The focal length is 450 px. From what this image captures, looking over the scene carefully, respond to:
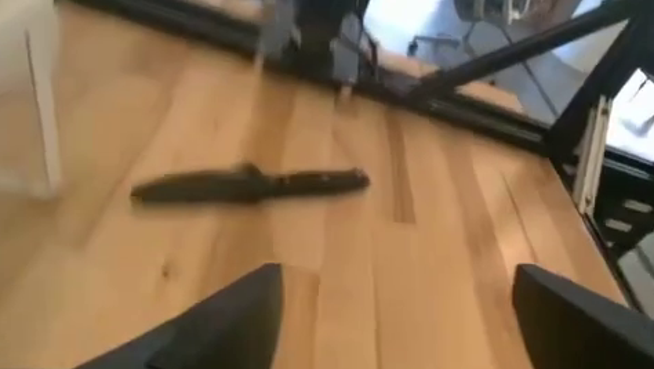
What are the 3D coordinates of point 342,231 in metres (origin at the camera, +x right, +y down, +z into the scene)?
(0.014, 0.039, 0.373)

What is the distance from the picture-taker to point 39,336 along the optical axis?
24.5 centimetres

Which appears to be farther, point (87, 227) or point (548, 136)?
point (548, 136)

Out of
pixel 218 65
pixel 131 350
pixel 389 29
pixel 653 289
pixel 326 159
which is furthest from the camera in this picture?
pixel 389 29

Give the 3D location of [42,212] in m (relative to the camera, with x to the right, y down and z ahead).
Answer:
(-0.185, 0.018, 0.305)

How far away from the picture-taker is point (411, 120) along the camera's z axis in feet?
1.828

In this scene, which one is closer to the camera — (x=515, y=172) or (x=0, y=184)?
(x=0, y=184)

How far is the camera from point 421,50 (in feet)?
9.479

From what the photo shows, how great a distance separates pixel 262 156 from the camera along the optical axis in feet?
1.363

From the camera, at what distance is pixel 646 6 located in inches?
18.57

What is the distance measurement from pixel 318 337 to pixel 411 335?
0.071 m

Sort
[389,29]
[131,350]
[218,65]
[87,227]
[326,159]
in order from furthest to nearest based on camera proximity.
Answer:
[389,29] → [218,65] → [326,159] → [87,227] → [131,350]

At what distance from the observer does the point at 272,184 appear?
0.377 m

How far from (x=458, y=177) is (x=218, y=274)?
0.296 m

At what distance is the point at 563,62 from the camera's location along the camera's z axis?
3.975 m

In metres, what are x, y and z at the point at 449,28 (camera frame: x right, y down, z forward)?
(0.904, -1.149, 3.275)

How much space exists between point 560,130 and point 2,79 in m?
0.613

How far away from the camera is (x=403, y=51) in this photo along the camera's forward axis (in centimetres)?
278.5

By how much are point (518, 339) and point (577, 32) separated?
0.361 m

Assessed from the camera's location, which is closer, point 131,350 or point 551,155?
point 131,350

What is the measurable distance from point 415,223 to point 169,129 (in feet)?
0.772

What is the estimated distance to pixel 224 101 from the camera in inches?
18.27

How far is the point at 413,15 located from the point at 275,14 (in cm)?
300.3
